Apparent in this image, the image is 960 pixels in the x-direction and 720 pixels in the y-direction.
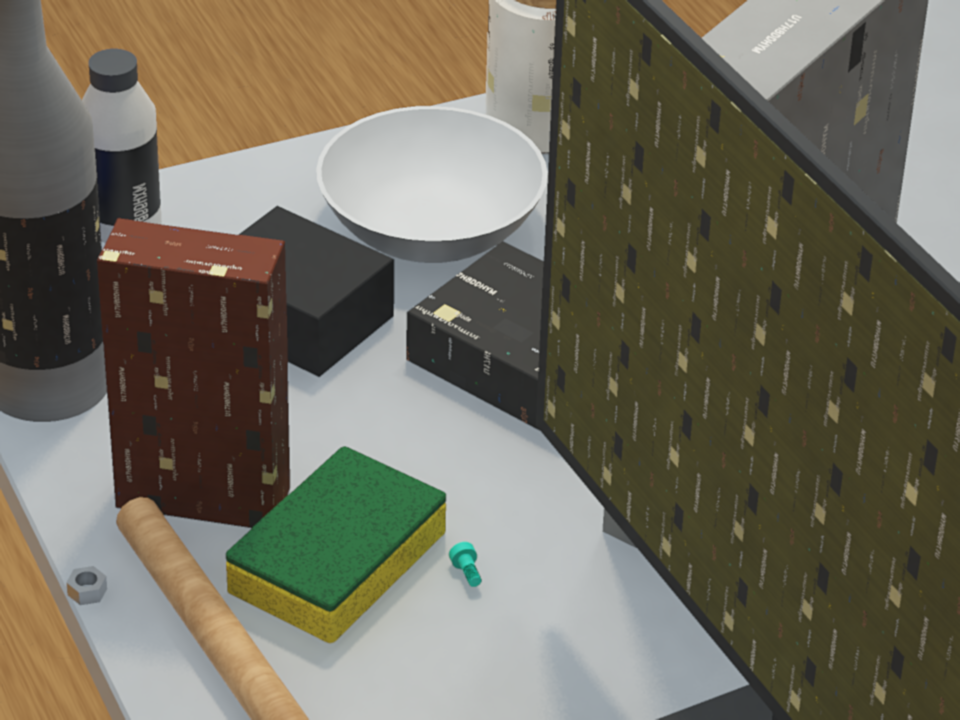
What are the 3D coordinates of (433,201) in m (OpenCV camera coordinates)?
(-0.030, -0.103, 1.896)

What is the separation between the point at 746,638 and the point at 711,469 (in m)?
0.087

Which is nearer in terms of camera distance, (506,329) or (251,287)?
(251,287)

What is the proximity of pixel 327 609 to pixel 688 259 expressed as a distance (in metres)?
0.330

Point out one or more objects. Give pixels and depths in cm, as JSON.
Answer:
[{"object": "sponge", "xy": [336, 544], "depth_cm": 160.0}, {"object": "bolt", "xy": [466, 561], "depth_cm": 162.1}]

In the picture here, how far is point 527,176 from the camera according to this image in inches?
73.77

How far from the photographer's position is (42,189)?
161.7cm

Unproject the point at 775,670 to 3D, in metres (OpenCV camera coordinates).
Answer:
(0.142, 0.149, 1.397)

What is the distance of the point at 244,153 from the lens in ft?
6.366

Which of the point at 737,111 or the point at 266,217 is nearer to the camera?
the point at 737,111

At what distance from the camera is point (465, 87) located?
3115 mm

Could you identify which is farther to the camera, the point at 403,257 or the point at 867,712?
the point at 403,257

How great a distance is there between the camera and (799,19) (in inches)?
60.08

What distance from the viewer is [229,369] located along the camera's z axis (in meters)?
1.582

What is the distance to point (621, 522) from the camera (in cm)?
151.1

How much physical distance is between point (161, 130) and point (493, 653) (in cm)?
154.9

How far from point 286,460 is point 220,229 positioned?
0.869 ft

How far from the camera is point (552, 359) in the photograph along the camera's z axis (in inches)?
60.24
